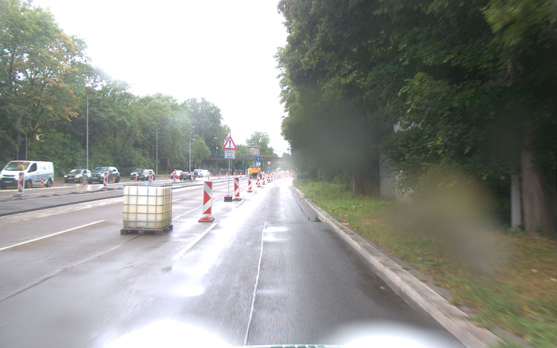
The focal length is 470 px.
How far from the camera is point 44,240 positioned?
34.2ft

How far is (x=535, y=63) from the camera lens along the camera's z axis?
9494 mm

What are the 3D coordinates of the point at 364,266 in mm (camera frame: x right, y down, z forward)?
(1399, 1556, 8047)

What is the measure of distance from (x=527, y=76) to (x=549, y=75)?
98 cm

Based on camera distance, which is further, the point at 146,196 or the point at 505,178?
the point at 146,196

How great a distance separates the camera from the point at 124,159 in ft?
241

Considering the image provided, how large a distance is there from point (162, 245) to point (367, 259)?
4528mm

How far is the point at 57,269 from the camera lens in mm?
7542

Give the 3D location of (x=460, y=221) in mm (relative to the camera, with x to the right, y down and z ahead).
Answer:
(4276, 1143, 11267)

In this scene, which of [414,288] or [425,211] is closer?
[414,288]

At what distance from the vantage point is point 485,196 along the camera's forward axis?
11.3 m

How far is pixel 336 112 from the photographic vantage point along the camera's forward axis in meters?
20.9

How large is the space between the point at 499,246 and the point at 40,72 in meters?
40.8

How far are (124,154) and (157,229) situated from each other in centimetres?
6530

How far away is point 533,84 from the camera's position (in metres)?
9.20

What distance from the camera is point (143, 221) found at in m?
11.5

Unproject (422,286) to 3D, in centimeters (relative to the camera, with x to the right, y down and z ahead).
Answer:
(176, 139, 592)

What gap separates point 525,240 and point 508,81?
316cm

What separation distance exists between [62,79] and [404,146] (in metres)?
44.6

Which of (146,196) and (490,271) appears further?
(146,196)

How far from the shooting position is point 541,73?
361 inches

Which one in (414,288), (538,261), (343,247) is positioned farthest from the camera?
(343,247)

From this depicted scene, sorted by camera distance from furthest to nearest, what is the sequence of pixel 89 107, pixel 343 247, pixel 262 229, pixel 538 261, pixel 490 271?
1. pixel 89 107
2. pixel 262 229
3. pixel 343 247
4. pixel 538 261
5. pixel 490 271
